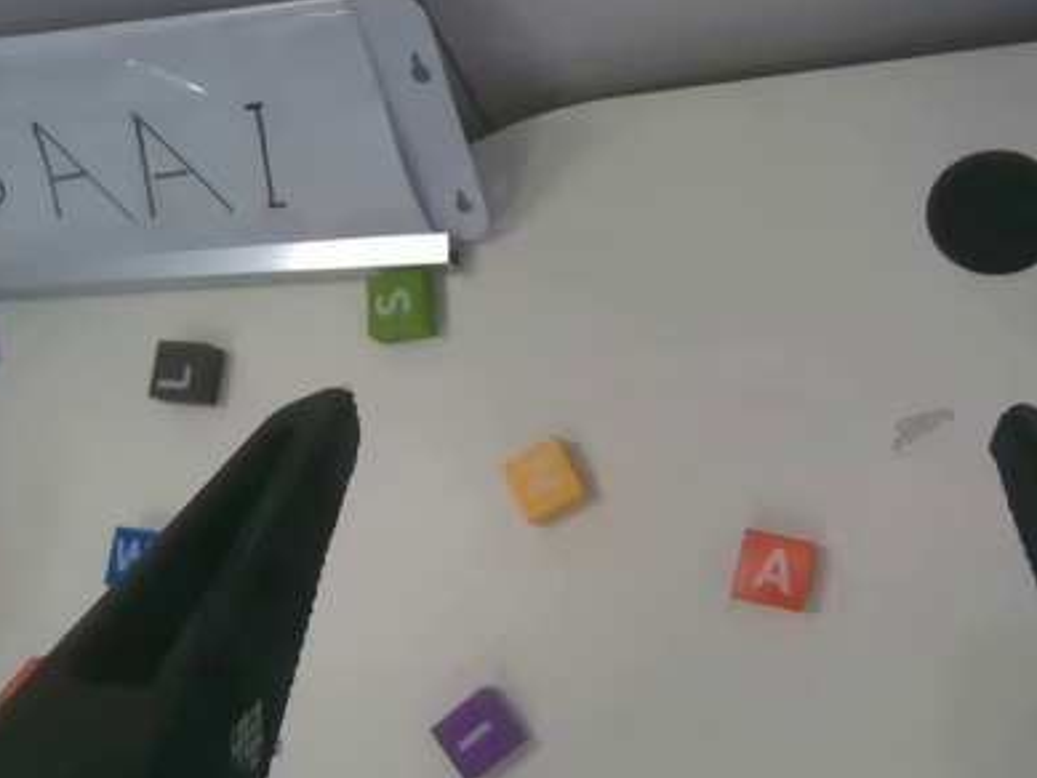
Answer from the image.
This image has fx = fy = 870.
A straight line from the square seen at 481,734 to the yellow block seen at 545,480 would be 11.4 centimetres long.
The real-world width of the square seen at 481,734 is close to 3.4 centimetres.
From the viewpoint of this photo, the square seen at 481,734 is 37.6 centimetres away.
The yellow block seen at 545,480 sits 38.8 centimetres from the camera.
